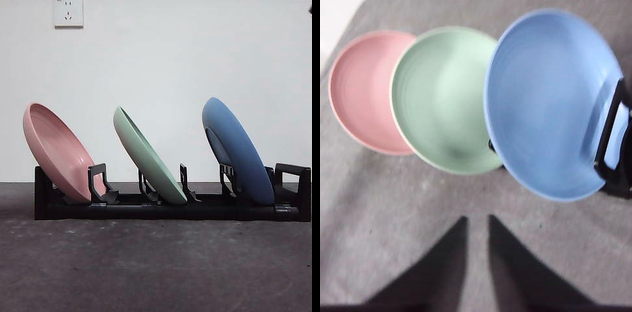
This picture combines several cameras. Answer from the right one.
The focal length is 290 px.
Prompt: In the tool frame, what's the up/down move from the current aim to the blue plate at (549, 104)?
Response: Up: 0.005 meters.

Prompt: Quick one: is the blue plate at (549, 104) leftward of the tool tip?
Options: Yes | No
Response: No

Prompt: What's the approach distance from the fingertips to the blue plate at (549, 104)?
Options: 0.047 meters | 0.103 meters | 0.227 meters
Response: 0.227 meters

